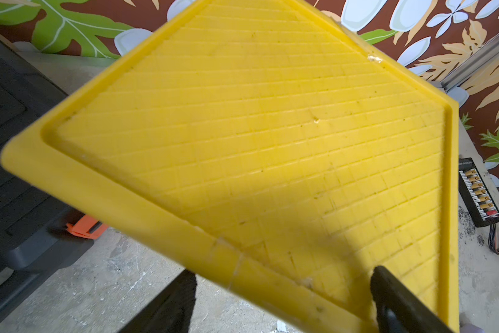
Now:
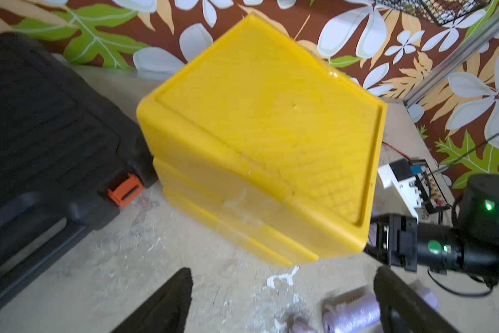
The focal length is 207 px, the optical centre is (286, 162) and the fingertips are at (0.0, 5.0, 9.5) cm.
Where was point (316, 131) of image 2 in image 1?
[353, 161]
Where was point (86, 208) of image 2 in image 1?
[35, 253]
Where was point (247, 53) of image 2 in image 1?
[236, 29]
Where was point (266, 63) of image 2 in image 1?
[268, 44]
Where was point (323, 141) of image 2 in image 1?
[365, 179]
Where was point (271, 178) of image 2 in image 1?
[278, 279]
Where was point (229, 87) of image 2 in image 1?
[200, 92]
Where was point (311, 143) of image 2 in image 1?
[345, 187]
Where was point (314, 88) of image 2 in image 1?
[346, 85]
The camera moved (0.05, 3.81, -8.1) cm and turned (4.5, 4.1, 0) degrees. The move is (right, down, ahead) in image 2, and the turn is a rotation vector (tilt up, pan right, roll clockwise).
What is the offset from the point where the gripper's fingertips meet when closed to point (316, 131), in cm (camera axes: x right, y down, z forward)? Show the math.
Match in image 1: (353, 161)
Lens distortion: small
Without the rotation = (353, 161) rotated by (-4.5, -4.1, 0) degrees = (337, 177)
Shift in y = 177 - 131 = 46 px
Pixels from centre = 177 - 162 = 15 px
Depth = (focal length * move down - pixels from centre * move ahead) / shift = (207 * 3.81 - 15 * (-8.1)) / 46 = (788.67 - (-121.5)) / 46 = 910.17 / 46 = 19.8 cm
Right of the camera: about 2.9 cm
Down from the camera: about -2.8 cm
From the fingertips = (right, down, depth) - fingertips = (2.9, -2.8, 19.8) - (0.0, 5.0, 9.5) = (2.9, -7.8, 10.3) cm
If I closed now, would that point be between the fingertips? no
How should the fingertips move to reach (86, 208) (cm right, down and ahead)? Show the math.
Match in image 1: (35, 253)
Lens distortion: small
Without the rotation = (35, 253) rotated by (-4.5, -4.1, 0) degrees = (-17, 284)
Shift in x = -17 - 86 = -103 px
Pixels from centre = -17 - 286 = -303 px
Depth = (focal length * move right - pixels from centre * move ahead) / shift = (207 * 0.05 - (-303) * (-8.1)) / (-103) = (10.35 - 2454.3) / (-103) = -2443.95 / (-103) = 23.7 cm
Right of the camera: about -22.9 cm
Down from the camera: about 5.0 cm
From the fingertips = (right, down, depth) - fingertips = (-22.9, 5.0, 23.7) - (0.0, 5.0, 9.5) = (-22.9, 0.0, 14.2) cm
If I closed now, would that point be between the fingertips? no
